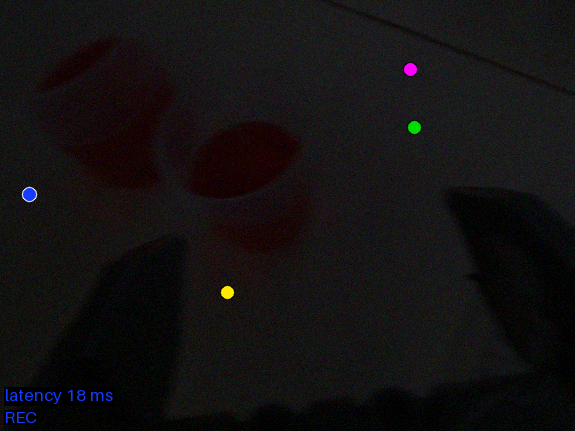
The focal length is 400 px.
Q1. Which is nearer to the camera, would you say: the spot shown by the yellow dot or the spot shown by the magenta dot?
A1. the spot shown by the yellow dot

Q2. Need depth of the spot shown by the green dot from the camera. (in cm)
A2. 28.1 centimeters

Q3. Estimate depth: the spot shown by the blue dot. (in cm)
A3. 27.6 centimeters

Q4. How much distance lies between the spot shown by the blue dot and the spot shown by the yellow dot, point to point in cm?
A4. 16.1 centimeters

